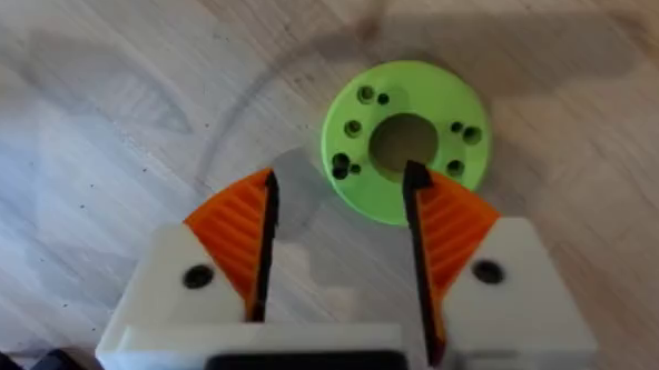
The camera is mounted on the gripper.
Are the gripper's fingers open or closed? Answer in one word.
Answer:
Open
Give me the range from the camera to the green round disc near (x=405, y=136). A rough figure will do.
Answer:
Approximately 22 cm
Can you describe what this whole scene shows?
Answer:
A gripper with white mounts and orange, black-edged fingers reaches over a pale, wood-grained surface. A bright green round part with a large central hole and several smaller holes lies on the surface near the fingertips. Soft shadows fall across the surface around it.
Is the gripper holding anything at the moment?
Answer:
No, there is nothing gripped between its two fingers.
